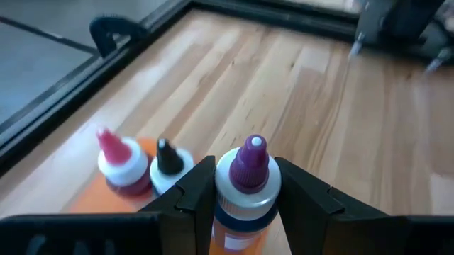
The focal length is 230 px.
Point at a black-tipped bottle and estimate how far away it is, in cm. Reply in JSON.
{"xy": [168, 164], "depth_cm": 12.6}
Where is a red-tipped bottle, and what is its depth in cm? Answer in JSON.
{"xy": [115, 164], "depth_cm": 13.4}
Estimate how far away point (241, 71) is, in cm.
33.6
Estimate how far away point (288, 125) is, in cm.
27.6
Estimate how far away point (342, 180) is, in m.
0.234
